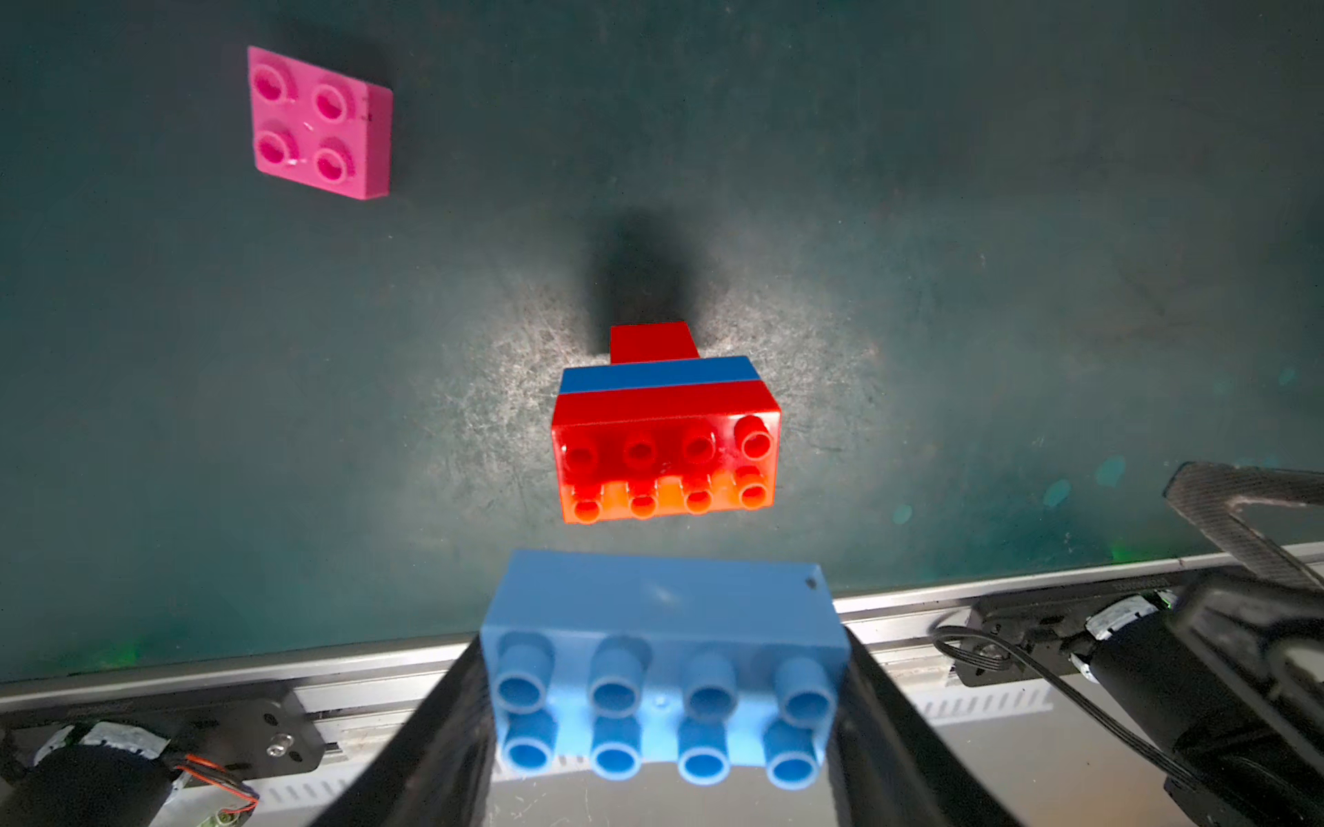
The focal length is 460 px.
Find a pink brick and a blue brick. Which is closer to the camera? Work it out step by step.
Pink brick: at (319, 113), depth ≈ 13.6 cm
Blue brick: at (650, 659), depth ≈ 7.2 cm
Depths: 7.2 < 13.6
Answer: blue brick
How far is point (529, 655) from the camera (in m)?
0.071
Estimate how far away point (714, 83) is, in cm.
15.6
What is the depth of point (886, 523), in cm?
24.2
